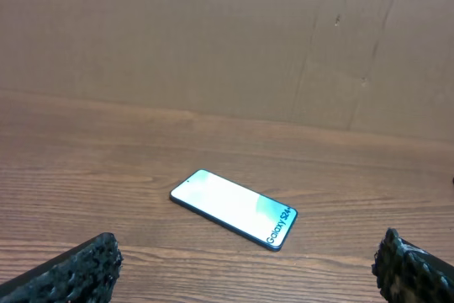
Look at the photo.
[INFO] side shift to align with the phone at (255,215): right: 0.3 centimeters
[INFO] the phone depth along approach from the gripper tips: 20.1 centimeters
